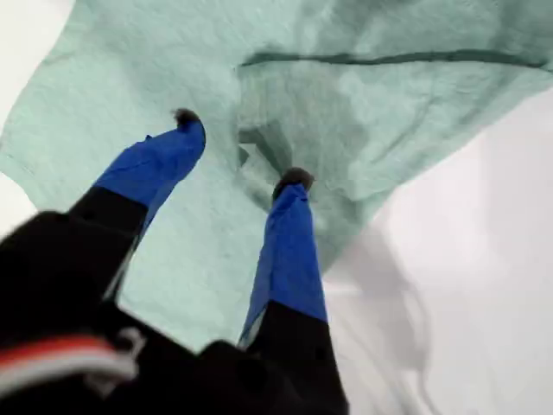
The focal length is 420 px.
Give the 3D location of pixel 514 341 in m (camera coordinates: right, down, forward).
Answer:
(0.142, 0.079, 0.253)

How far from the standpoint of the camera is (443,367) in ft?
0.91

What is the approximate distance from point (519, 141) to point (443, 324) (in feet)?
0.40

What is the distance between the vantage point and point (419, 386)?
0.953ft

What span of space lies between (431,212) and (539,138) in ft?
0.21

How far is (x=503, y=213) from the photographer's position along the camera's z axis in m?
0.23

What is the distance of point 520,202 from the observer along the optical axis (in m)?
0.22

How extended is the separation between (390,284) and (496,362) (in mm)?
78

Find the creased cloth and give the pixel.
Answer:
[346,121]

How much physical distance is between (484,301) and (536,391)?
0.223ft

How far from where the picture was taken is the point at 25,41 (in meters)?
0.29

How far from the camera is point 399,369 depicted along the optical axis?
29.2 cm

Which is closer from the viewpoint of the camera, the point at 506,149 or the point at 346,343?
the point at 506,149

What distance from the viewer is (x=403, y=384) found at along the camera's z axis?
295mm

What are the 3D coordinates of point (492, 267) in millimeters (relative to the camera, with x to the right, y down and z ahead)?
(123, 34, 240)

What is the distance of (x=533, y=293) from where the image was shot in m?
0.24
